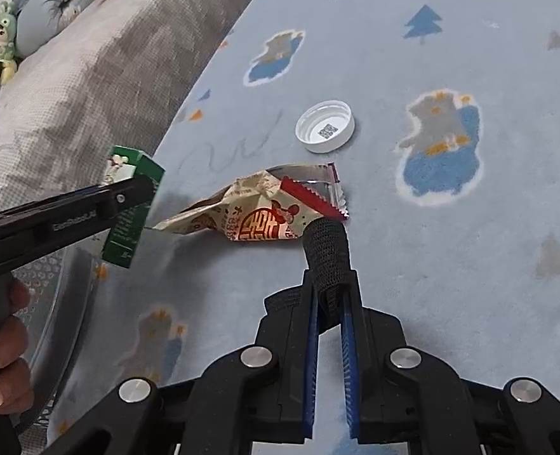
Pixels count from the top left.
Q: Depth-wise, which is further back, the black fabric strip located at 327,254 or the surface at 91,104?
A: surface at 91,104
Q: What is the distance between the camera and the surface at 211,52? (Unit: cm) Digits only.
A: 75.9
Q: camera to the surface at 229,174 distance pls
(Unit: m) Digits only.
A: 0.286
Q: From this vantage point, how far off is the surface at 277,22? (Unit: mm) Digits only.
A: 400
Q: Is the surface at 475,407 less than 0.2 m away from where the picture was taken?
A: Yes
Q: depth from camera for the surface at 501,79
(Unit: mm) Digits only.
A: 211
